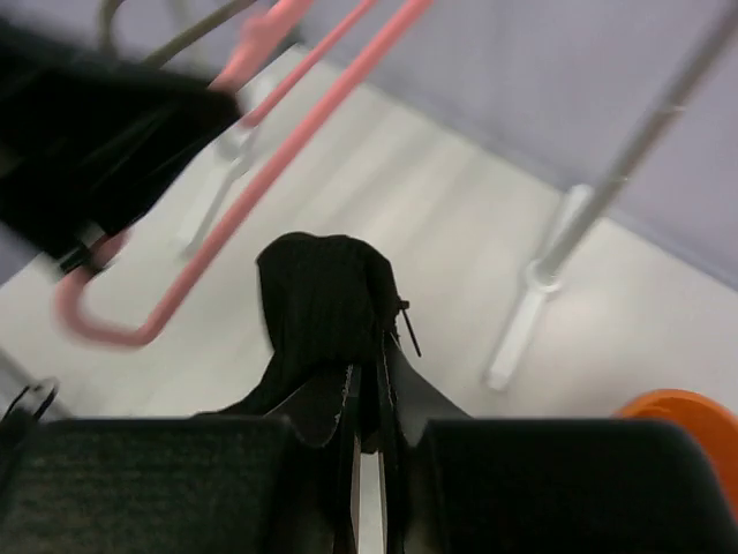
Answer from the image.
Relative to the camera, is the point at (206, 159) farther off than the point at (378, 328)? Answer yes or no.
yes

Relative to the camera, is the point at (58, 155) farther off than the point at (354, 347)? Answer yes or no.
yes

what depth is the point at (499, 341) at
630 millimeters

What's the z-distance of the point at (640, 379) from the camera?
617 millimeters

